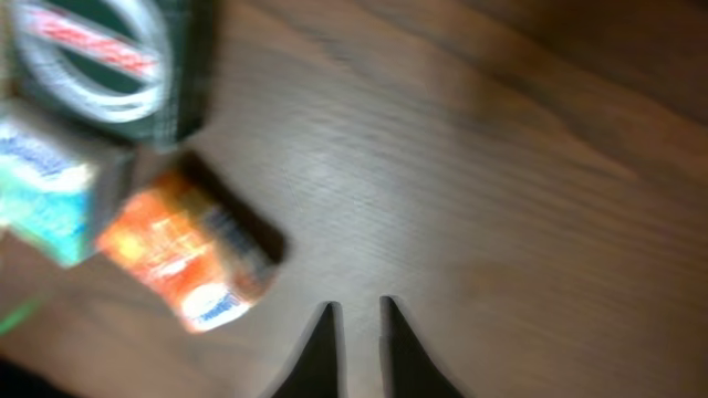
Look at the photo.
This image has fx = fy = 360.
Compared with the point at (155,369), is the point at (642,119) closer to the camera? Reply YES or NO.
YES.
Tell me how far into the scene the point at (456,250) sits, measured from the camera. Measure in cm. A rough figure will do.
16 cm.
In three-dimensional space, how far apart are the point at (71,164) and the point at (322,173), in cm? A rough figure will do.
11 cm.
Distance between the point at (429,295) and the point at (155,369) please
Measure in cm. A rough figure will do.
24 cm.
